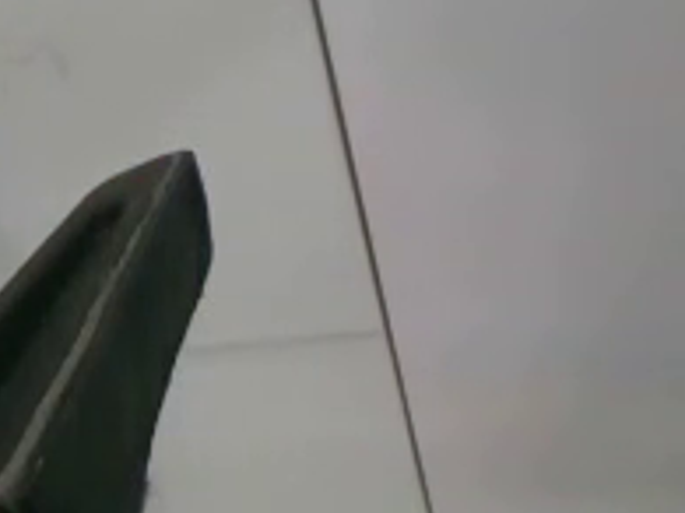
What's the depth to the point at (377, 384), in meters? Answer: 0.532
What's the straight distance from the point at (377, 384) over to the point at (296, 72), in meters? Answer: 0.192
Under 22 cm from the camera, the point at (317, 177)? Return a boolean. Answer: False
